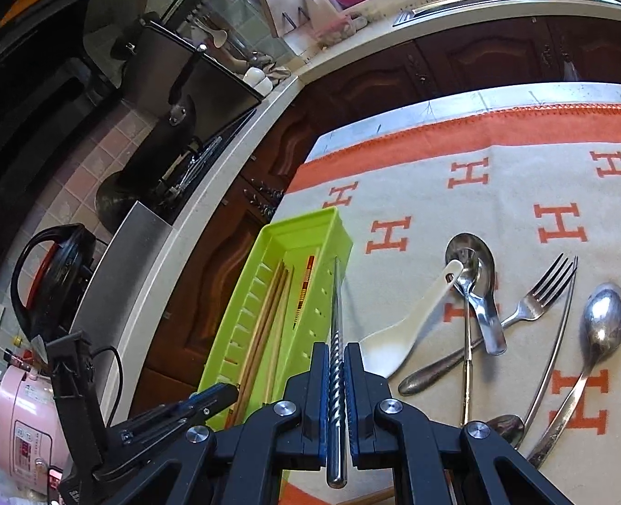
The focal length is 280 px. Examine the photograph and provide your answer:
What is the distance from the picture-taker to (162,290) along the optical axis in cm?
40.9

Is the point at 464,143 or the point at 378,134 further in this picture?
the point at 378,134

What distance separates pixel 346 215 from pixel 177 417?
28.6 centimetres

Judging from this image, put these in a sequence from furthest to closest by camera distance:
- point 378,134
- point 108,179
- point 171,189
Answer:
1. point 108,179
2. point 171,189
3. point 378,134

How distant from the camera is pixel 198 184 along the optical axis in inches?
22.19

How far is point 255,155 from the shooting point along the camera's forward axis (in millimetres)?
610

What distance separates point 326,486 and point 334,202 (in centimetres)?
33.4

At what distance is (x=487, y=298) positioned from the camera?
0.177m

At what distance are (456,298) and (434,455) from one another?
17.8 centimetres

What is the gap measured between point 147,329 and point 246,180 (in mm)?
358

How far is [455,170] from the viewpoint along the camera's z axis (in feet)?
0.933

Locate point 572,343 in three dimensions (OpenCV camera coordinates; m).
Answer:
(0.178, 0.057, 0.123)

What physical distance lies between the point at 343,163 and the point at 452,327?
32.2 cm

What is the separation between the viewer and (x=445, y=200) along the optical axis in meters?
0.268

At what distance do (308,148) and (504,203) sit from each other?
0.624 meters

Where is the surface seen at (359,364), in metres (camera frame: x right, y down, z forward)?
(0.018, 0.041, 0.096)

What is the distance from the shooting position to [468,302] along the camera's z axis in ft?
0.623

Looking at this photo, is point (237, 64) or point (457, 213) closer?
point (457, 213)

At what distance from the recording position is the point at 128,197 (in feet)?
2.713

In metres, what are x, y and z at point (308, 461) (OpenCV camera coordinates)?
(-0.002, 0.055, 0.060)

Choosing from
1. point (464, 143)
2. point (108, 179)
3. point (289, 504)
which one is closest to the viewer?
point (289, 504)

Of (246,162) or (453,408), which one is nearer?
(453,408)

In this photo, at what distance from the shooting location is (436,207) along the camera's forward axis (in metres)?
0.271
